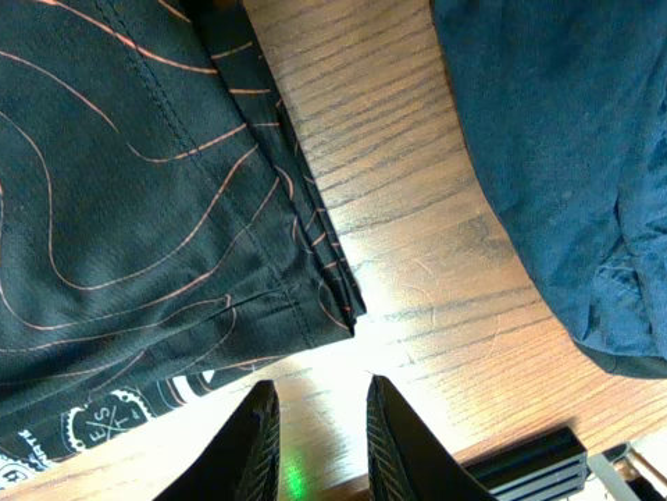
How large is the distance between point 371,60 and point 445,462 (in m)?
0.13

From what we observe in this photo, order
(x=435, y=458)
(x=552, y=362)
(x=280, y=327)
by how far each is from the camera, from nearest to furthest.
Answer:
(x=435, y=458) < (x=280, y=327) < (x=552, y=362)

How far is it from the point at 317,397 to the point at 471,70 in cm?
17.3

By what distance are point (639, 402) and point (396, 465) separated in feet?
1.15

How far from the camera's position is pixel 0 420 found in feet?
0.64

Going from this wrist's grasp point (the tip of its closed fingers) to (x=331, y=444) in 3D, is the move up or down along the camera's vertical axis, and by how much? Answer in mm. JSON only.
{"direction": "down", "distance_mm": 79}

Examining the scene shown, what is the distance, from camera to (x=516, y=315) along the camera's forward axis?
0.798ft

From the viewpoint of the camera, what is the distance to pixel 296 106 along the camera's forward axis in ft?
0.51

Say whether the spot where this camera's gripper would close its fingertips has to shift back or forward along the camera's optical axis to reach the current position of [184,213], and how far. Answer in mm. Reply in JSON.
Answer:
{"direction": "forward", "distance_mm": 70}

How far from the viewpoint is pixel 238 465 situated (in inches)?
2.37

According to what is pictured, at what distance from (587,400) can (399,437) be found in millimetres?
300

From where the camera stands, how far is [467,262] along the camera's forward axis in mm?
214

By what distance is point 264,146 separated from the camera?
159 mm

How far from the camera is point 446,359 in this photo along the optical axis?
248 millimetres

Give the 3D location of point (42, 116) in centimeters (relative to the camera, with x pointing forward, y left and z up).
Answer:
(13.6, 9.1, 4.2)

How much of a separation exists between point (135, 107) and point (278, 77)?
0.155 feet

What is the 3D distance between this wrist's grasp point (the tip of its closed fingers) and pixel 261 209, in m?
0.10

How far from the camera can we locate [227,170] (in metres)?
0.16

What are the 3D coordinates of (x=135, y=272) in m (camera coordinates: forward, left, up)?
(0.173, 0.077, -0.008)

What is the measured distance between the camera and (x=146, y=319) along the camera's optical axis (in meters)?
0.18

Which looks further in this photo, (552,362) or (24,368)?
(552,362)

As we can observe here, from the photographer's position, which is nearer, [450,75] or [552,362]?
[450,75]

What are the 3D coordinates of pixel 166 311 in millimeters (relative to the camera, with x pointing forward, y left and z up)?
(186, 70, -25)

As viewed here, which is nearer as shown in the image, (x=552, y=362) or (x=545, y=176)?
(x=545, y=176)

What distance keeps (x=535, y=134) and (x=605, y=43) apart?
31mm

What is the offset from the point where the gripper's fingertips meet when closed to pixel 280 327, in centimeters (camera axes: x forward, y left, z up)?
(11.0, 2.1, -0.1)

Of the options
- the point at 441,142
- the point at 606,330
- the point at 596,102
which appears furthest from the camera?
the point at 606,330
